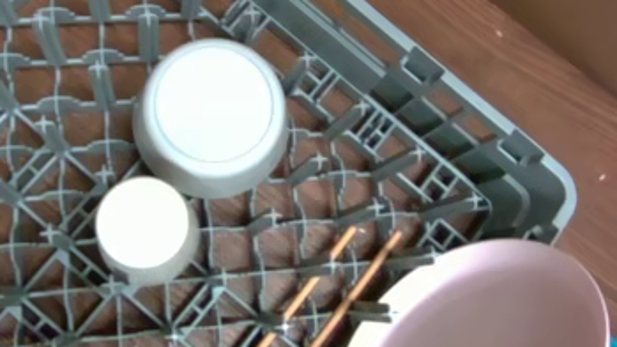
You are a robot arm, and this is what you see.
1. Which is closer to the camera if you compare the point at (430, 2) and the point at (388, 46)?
The point at (388, 46).
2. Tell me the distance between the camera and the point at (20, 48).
17.8 in.
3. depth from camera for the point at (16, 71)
17.6 in.
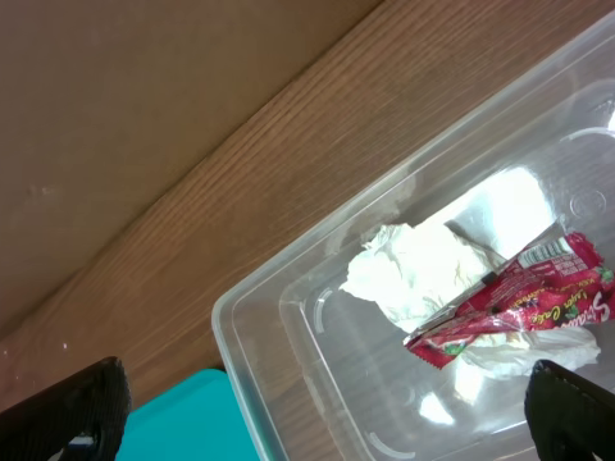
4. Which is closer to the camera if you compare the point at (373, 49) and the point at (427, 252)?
The point at (427, 252).
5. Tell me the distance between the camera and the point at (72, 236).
19.3 in.
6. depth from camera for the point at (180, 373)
18.3 in.
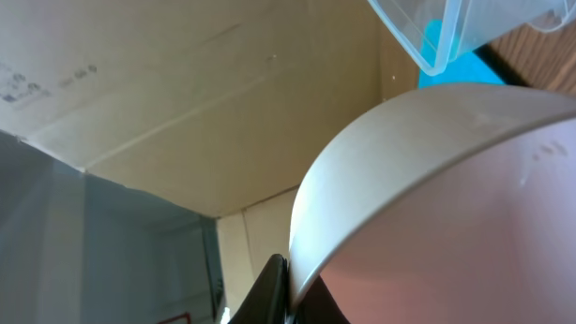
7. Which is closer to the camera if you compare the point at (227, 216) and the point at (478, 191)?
The point at (478, 191).
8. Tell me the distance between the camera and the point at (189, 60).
22.1 in.
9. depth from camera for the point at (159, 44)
20.3 in.
